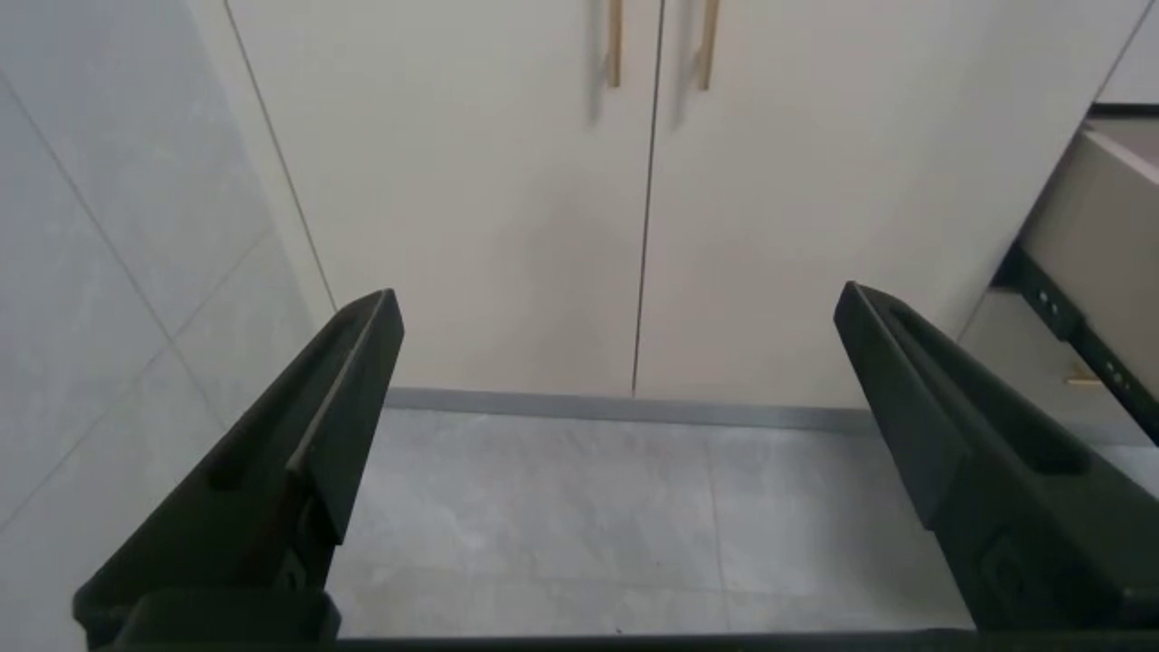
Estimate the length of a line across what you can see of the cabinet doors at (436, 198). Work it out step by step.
Actual size ≈ 40.2 cm
Edges: (299, 198), (643, 198)
Size in pixels = 643 − 299 = 344 px
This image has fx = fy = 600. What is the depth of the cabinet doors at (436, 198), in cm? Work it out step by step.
Depth = focal length × actual size ÷ size in pixels = 600 × 40.2 ÷ 344 = 70.1 cm
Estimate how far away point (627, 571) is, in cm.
81.2
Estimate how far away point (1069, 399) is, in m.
0.84
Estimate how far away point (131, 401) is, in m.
0.51
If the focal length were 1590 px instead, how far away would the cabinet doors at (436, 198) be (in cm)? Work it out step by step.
Depth = focal length × actual size ÷ size in pixels = 1590 × 40.2 ÷ 344 = 185.8 cm
